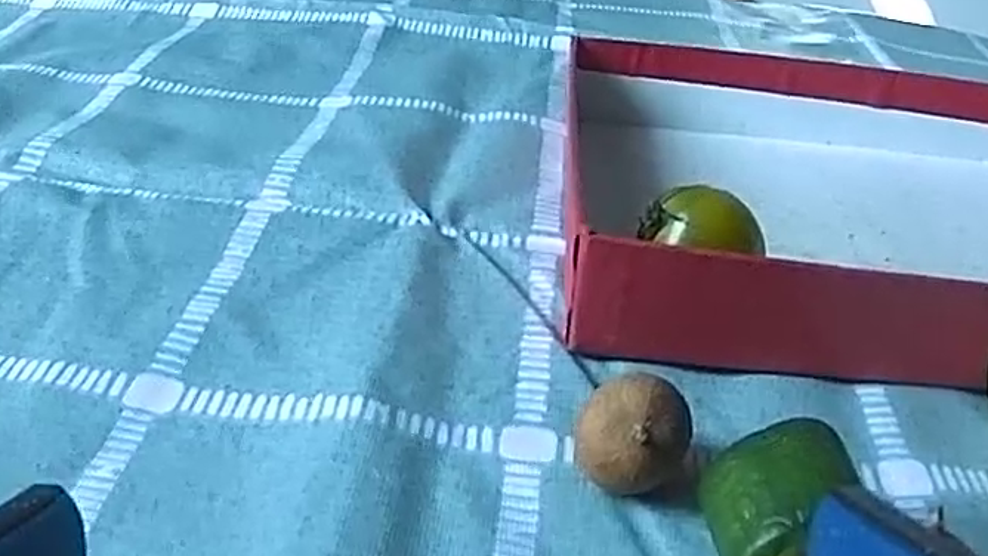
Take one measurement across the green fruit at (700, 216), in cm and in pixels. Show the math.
Actual size ≈ 3.1 cm
Edges: (647, 211), (757, 223)
Size in the image = √((757 − 647)² + (223 − 211)²) = 111 px
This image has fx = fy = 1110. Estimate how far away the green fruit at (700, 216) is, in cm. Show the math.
Distance from the camera = focal length × actual size ÷ size in the image = 1110 × 3.1 ÷ 111 = 31.0 cm
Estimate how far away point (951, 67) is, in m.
0.58
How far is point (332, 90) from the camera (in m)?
0.45
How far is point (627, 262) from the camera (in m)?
0.27
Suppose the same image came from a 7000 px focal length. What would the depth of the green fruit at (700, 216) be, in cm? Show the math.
Distance from the camera = focal length × actual size ÷ size in the image = 7000 × 3.1 ÷ 111 = 195.5 cm
